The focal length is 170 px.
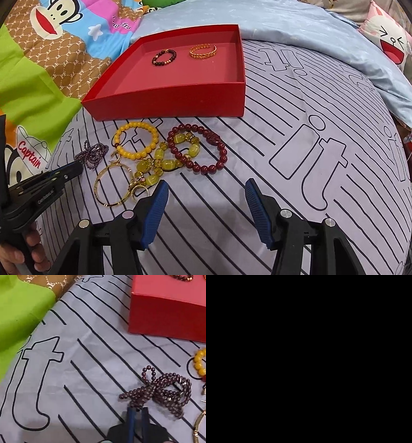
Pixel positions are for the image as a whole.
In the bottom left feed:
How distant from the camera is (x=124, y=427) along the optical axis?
9.4cm

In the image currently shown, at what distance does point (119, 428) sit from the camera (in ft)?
0.31

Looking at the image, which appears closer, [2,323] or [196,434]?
[196,434]

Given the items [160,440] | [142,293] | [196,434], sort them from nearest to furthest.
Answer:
1. [160,440]
2. [196,434]
3. [142,293]

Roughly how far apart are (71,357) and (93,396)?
46mm

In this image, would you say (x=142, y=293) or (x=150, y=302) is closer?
(x=150, y=302)

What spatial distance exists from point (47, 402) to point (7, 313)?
0.408 feet

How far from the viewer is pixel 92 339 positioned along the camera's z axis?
17.3 centimetres

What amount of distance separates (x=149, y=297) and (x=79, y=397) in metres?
0.10

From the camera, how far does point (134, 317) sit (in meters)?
0.15

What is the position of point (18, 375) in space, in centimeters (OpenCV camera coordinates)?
(-8.4, 1.5, 15.2)

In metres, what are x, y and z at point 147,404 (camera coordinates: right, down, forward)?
(0.036, 0.037, 0.132)

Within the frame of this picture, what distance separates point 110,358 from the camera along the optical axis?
0.519ft

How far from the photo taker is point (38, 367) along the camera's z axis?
156mm

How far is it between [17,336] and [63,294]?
0.10 m

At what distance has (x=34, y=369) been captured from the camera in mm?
155

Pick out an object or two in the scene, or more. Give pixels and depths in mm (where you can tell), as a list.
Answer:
- red tray (192,321): 142 mm
- purple bead chain (164,387)

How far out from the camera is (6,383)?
149 mm
